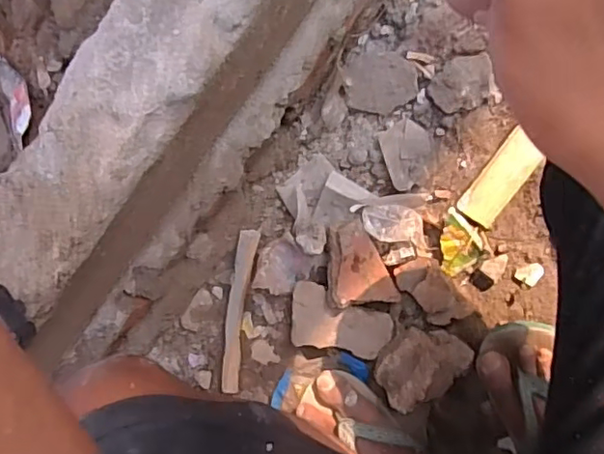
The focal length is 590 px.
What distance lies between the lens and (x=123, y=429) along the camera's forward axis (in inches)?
12.57

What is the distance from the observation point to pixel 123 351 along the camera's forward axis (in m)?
0.643

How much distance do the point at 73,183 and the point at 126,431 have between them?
0.512 ft

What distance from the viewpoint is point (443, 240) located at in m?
0.649

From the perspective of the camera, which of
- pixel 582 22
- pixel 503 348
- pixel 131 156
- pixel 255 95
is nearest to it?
pixel 582 22

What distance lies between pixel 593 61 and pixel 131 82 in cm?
29.4

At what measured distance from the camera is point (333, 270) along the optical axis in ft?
2.084

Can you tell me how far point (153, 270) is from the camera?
562mm

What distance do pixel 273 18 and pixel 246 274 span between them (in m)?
0.307

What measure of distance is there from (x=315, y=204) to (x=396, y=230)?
9.2 cm

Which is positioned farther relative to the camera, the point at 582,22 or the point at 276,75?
the point at 276,75

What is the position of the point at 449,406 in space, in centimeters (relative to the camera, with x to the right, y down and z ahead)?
(17.0, 20.7, 67.8)

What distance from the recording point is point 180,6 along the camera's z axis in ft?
1.151

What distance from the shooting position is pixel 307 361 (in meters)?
0.674

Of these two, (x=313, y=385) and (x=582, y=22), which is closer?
(x=582, y=22)

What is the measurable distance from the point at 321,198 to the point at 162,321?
22.8 cm

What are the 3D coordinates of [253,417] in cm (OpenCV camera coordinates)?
(-3.2, 12.4, 38.0)

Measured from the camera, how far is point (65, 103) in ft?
1.198

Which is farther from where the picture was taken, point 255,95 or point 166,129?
point 255,95

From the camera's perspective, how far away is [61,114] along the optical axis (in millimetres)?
365

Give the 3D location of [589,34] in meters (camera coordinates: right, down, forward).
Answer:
(0.060, -0.040, 0.123)

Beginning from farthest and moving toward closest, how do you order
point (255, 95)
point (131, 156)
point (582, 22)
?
point (255, 95), point (131, 156), point (582, 22)

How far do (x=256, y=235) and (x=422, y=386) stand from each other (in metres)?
0.239
